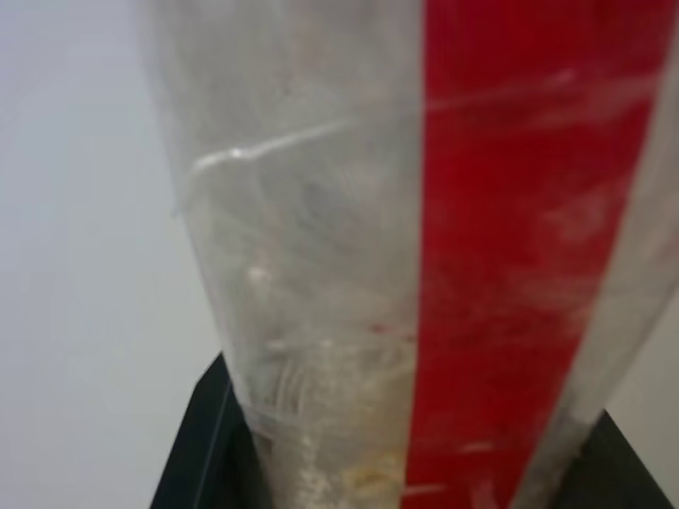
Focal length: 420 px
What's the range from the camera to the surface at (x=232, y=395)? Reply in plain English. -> From where the picture was taken, the surface at (x=232, y=395) is about 0.067m away.
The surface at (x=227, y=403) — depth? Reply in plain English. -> The range from the camera to the surface at (x=227, y=403) is 0.065m.
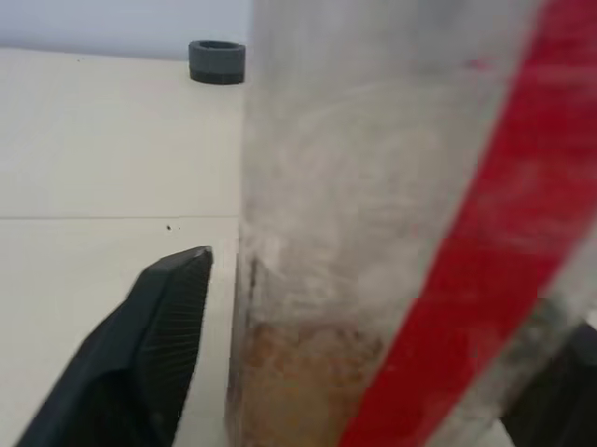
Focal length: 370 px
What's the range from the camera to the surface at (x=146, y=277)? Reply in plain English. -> From where the picture was taken, the surface at (x=146, y=277) is about 0.073m away.
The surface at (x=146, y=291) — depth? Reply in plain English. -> The range from the camera to the surface at (x=146, y=291) is 0.069m.
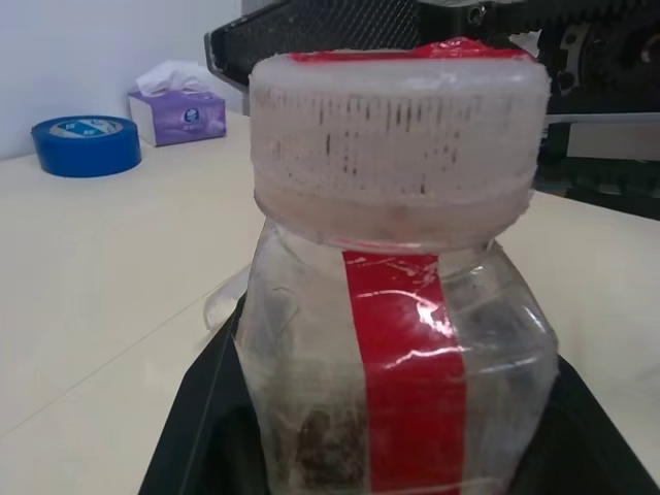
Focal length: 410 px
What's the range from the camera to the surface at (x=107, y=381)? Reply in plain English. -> From where the picture was taken, the surface at (x=107, y=381) is about 0.255m away.
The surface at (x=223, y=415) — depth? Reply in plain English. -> The range from the camera to the surface at (x=223, y=415) is 0.058m.
